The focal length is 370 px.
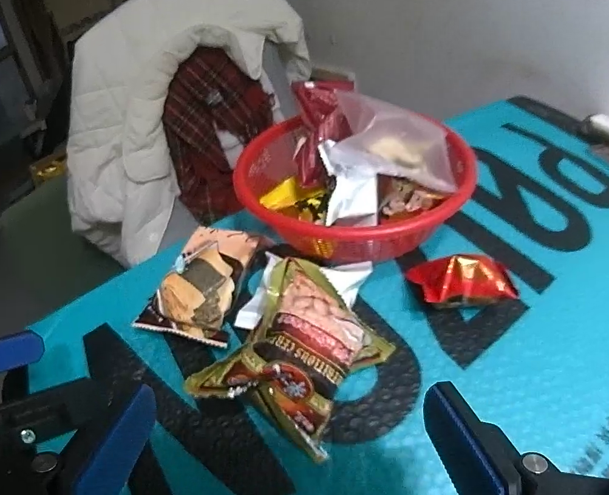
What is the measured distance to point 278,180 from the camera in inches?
12.42

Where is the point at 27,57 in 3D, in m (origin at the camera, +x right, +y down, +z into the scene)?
(-2.316, -1.698, 2.234)

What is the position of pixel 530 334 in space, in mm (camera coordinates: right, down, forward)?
(144, 52, 201)

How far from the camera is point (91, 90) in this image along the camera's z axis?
61.3cm

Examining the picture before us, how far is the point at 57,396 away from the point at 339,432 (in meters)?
0.139

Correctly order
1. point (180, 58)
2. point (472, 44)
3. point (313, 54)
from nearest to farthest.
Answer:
point (472, 44)
point (180, 58)
point (313, 54)

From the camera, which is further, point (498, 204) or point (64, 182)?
point (64, 182)

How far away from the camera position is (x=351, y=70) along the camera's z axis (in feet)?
2.752

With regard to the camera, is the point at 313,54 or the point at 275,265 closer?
the point at 275,265

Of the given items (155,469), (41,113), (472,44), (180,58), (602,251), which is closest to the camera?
(155,469)

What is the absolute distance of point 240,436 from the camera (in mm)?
184

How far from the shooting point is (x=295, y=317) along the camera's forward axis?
0.583 feet

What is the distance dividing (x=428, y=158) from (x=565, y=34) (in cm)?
41.1

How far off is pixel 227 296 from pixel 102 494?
170 millimetres

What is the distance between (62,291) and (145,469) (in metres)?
0.953

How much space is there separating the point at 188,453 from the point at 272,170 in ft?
0.743

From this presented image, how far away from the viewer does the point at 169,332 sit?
24.0 centimetres

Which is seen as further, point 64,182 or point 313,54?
point 313,54

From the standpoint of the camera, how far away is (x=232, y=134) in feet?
2.562

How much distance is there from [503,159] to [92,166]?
704 mm

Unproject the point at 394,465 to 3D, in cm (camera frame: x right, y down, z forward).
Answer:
(4.7, 10.8, 16.2)

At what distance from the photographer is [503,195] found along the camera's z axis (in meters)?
0.300

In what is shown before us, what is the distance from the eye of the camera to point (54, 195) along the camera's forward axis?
0.783 m
